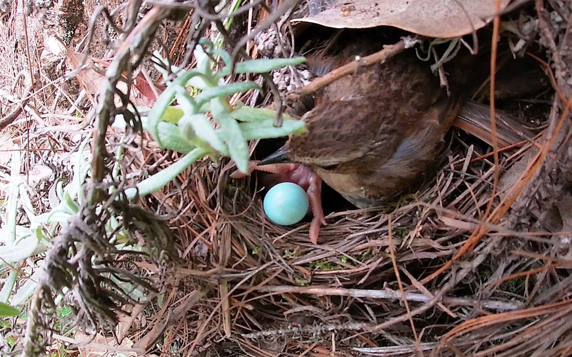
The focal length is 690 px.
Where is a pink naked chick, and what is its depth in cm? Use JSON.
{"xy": [296, 178], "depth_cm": 31.5}
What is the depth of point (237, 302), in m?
0.280
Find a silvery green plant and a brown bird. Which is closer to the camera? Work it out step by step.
Silvery green plant: pixel (214, 102), depth ≈ 20.5 cm
Brown bird: pixel (369, 130), depth ≈ 27.4 cm
Depths: 20.5 < 27.4
Closer: silvery green plant
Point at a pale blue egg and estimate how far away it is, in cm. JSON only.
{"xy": [286, 203], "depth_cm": 28.3}
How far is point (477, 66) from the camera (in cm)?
26.7
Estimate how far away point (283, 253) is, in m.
0.284
